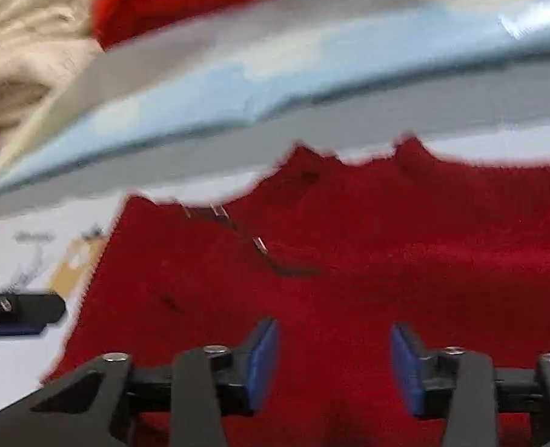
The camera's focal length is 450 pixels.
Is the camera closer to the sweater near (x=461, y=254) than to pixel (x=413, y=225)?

Yep.

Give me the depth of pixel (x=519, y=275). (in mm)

217mm.

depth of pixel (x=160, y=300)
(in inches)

12.9in.

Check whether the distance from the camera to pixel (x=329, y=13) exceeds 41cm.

Yep.

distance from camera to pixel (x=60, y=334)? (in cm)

39.5cm.

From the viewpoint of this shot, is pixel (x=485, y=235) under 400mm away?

Yep.

